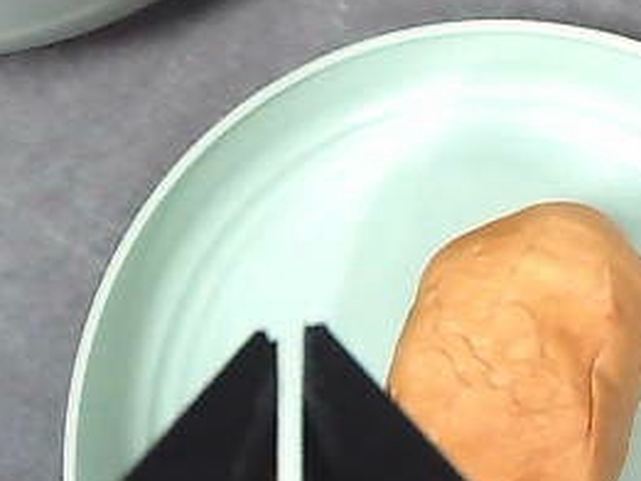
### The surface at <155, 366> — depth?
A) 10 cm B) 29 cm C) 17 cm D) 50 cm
B

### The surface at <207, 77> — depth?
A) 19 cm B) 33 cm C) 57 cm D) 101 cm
B

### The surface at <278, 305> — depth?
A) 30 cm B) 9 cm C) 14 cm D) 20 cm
A

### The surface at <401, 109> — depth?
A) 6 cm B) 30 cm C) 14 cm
B

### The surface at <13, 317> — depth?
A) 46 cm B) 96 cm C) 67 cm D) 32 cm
D

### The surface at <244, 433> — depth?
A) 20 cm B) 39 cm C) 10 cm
C

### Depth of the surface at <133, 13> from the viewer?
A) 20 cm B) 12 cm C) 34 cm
C

